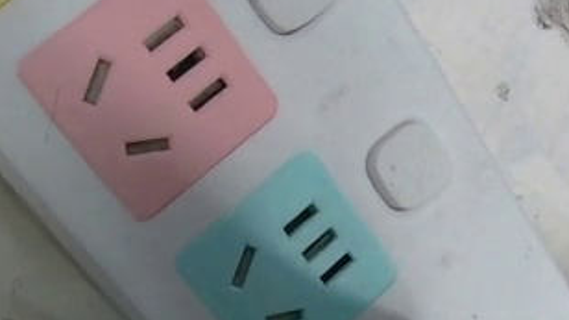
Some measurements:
In the real scene, the socket located at 146,84 and the teal outlet located at 287,270 are separated by 43 mm, point to point.
The width of the socket located at 146,84 is 33 mm.
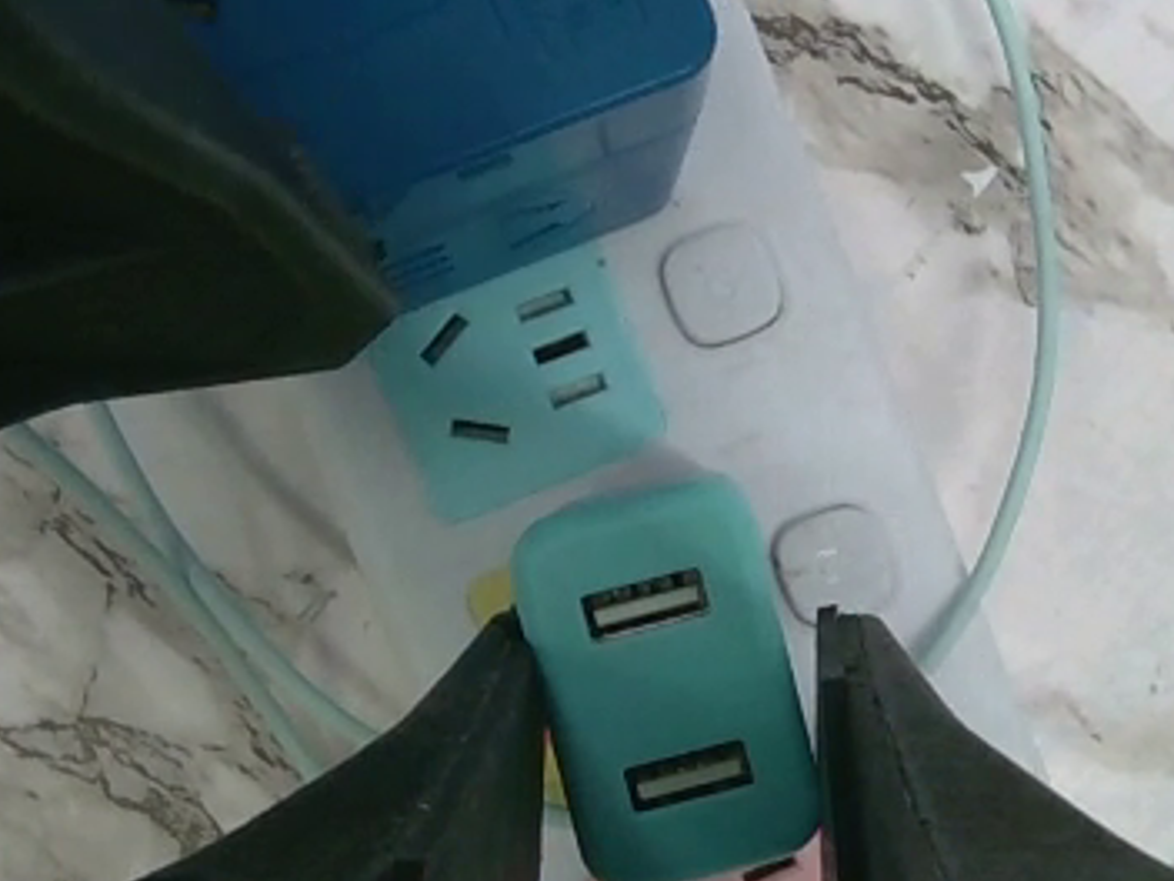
In the real scene, the teal plug located at 642,589 and the teal outlet located at 518,382 are separated by 58 mm, point to point.
The width of the teal plug is 24 mm.
